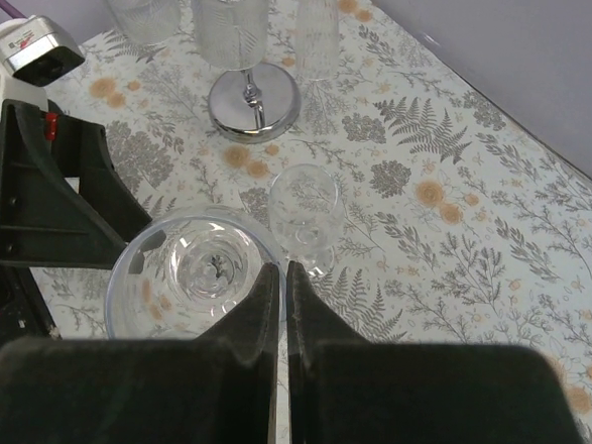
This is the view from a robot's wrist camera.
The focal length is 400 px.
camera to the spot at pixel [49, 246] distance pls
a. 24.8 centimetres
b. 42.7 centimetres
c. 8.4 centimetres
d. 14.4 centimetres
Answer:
a
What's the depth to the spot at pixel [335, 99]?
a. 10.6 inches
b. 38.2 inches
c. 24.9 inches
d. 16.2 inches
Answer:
c
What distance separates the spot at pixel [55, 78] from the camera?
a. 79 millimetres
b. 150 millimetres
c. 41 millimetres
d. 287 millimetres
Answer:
d
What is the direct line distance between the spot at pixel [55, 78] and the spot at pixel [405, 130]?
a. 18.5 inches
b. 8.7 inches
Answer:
a
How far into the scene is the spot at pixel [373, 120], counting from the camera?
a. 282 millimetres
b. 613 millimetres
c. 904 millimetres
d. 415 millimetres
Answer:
b
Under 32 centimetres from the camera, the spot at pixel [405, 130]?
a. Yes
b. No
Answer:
b
